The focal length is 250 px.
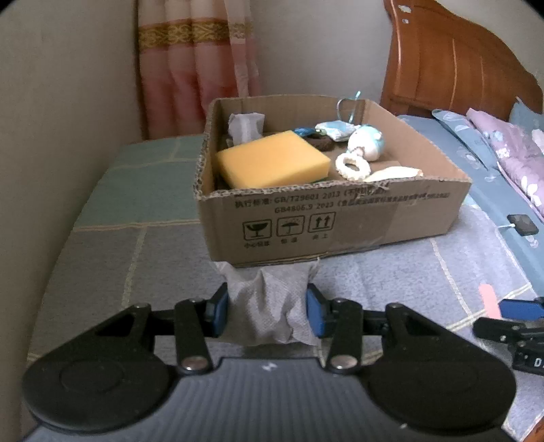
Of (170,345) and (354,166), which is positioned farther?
(354,166)

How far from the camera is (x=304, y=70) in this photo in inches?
36.31

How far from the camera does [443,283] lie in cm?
20.0

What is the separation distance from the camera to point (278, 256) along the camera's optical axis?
205mm

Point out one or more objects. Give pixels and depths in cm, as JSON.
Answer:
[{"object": "cardboard box", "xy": [327, 217], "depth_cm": 18.3}, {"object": "cloth", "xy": [269, 306], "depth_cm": 13.8}, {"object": "plush toy", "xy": [367, 140], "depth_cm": 28.4}, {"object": "sponge", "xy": [272, 160], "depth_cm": 24.2}]

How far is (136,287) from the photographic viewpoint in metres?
0.190

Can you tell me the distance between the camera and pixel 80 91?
0.257m

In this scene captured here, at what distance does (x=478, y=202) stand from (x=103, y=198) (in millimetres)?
866

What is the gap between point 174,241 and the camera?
0.750 ft

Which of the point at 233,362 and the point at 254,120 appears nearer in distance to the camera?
the point at 233,362

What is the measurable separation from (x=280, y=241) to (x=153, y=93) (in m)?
0.571

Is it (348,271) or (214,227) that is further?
(348,271)

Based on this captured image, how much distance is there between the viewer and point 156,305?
18.0 cm

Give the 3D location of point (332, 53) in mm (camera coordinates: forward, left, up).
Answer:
(872, -270, 754)

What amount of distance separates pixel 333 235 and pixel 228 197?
0.091m

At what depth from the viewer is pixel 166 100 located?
0.549m

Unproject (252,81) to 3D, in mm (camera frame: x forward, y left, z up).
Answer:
(699, 51, 462)

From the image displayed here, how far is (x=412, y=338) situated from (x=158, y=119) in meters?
0.688
